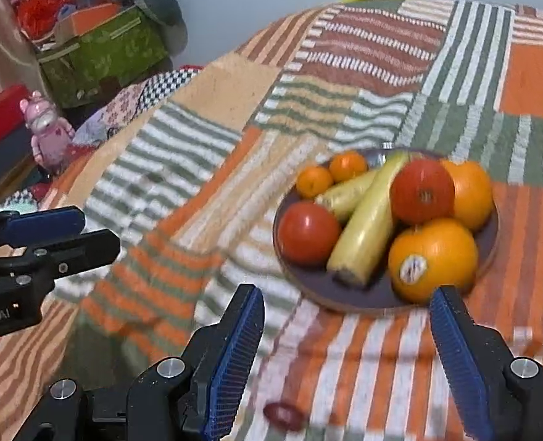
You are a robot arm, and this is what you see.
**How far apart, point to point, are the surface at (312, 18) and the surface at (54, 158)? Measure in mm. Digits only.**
768

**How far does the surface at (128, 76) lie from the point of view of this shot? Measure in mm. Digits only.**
1430

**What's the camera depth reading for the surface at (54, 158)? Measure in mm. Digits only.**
911

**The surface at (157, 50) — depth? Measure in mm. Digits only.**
1547

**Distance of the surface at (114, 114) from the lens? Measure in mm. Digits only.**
1018

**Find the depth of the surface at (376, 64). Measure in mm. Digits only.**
474

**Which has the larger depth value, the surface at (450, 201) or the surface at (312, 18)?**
surface at (312, 18)

